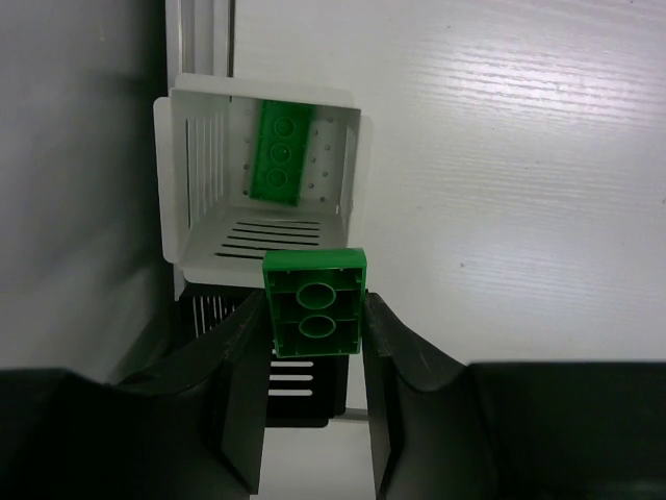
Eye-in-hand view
1. Which sits further from the lens, the point at 76,166 or the point at 44,122? Answer in a sentence.
Of the pair the point at 44,122 and the point at 76,166, the one farther out is the point at 76,166.
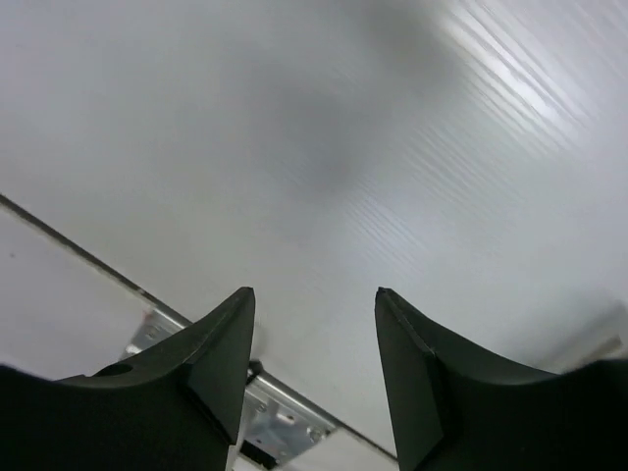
2. Which sits further from the lens, the point at 128,426 or the point at 188,226? Answer in a sentence.
Of the pair the point at 188,226 and the point at 128,426, the one farther out is the point at 188,226.
